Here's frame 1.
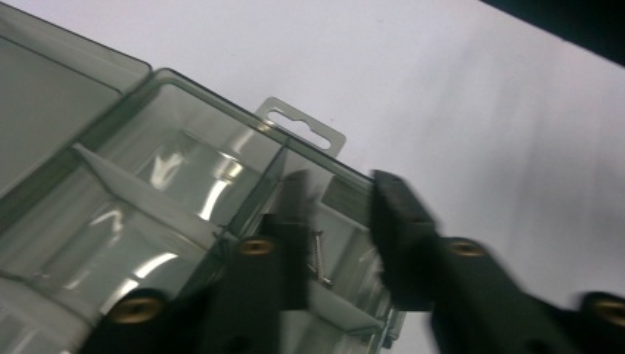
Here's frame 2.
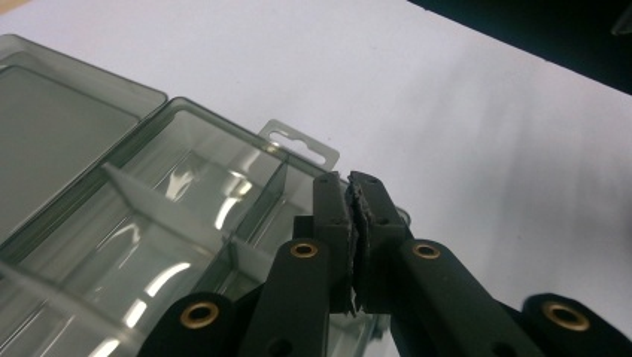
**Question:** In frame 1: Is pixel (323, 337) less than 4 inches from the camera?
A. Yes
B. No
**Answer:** B.

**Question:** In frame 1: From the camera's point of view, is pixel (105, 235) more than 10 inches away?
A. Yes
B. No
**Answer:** B.

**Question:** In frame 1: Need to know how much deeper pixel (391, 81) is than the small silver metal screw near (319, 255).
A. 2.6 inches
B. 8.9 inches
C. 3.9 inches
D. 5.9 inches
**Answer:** A.

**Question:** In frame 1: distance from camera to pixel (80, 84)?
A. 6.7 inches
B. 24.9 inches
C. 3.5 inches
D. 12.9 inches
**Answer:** A.

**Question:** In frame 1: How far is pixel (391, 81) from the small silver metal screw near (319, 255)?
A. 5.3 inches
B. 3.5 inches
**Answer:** A.

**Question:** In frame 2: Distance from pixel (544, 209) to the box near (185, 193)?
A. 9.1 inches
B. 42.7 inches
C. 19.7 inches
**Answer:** A.

